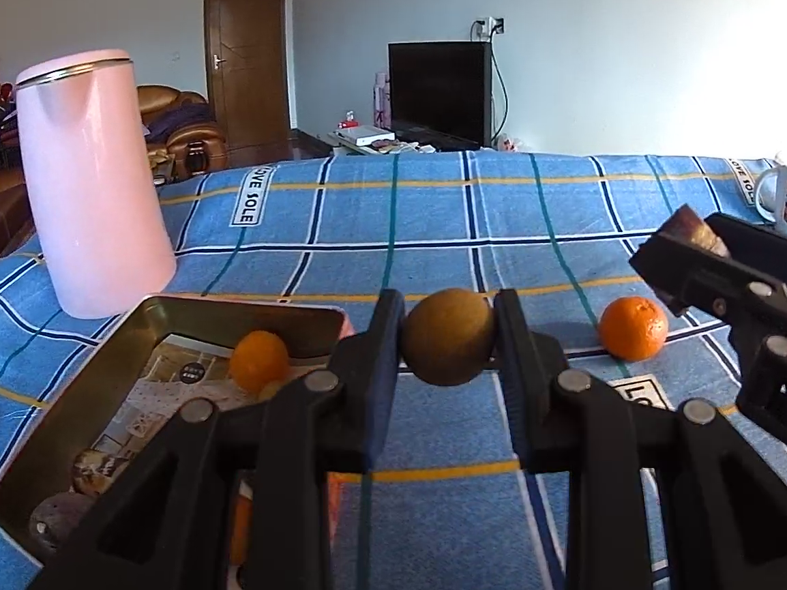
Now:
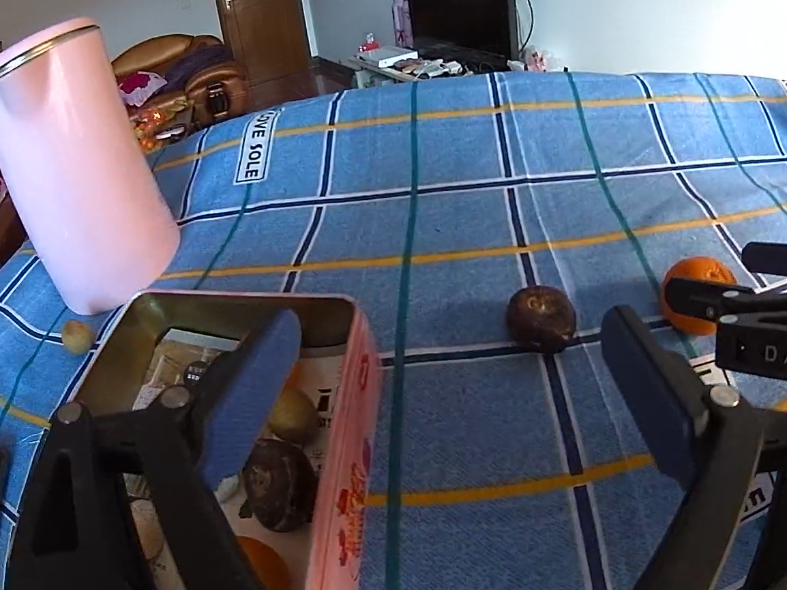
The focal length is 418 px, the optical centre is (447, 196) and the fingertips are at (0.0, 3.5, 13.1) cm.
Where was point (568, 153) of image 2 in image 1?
[526, 222]
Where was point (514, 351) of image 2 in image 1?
[473, 368]
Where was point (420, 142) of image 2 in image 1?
[398, 205]
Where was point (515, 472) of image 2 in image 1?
[472, 457]
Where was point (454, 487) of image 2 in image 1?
[420, 467]
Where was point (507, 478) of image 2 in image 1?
[465, 461]
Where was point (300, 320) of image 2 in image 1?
[288, 335]
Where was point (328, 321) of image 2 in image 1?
[316, 336]
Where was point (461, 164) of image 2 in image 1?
[433, 226]
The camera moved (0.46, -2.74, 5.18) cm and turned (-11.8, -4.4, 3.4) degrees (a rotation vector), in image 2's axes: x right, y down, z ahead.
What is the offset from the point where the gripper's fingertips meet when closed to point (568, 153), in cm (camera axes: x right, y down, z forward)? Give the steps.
Match in image 1: (526, 222)
Lens distortion: too large to triangulate
Estimated depth: about 35.0 cm
Right of the camera: about 10.4 cm
Down from the camera: about -3.7 cm
Offset = (right, down, depth) - fingertips = (10.4, -3.7, 35.0) - (0.0, 3.5, 13.1) = (10.4, -7.2, 21.9) cm
Would closing now pinch that exact spot? no
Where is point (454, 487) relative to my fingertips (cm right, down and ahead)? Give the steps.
Match in image 1: (420, 467)
Lens distortion: noticeable, but triangulation still works here
Without the rotation = (420, 467) rotated by (11.8, 4.4, -3.4) degrees = (465, 358)
Parallax in y = 358 - 487 = -129 px
Pixels from centre = 358 - 196 = 162 px
Depth = (focal length * move down - pixels from centre * move ahead) / parallax = (418 * (-2.74) - 162 * 5.18) / (-129) = (-1145.32 - 839.16) / (-129) = -1984.48 / (-129) = 15.4 cm
Right of the camera: about 0.3 cm
Down from the camera: about 13.0 cm
Offset = (right, down, depth) - fingertips = (0.3, 13.0, 15.4) - (0.0, 3.5, 13.1) = (0.3, 9.5, 2.3) cm
Would closing now pinch that exact spot? no
